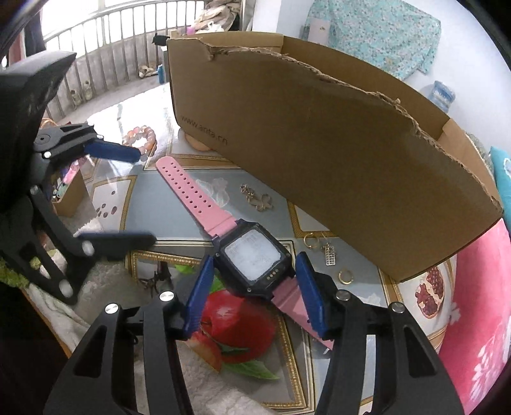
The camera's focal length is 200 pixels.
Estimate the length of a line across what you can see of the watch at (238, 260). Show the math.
Actual size ~ 4.2 cm
Edge pixels: (222, 278), (267, 230)
Apparent size = sqrt((267 - 222)**2 + (278 - 230)**2) = 66 px
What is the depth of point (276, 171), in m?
0.152
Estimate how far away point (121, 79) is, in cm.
148.8
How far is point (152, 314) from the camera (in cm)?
6.2
